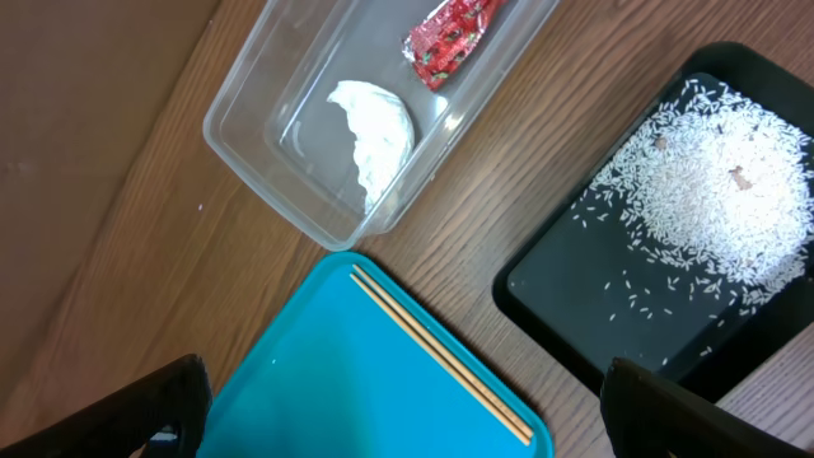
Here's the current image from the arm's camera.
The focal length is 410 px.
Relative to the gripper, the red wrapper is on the right.
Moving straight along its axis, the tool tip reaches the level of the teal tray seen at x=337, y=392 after 26.7 cm.
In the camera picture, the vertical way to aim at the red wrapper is up.
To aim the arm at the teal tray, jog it 7.5 cm left and 28.5 cm down.
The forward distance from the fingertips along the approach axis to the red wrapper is 34.4 cm.
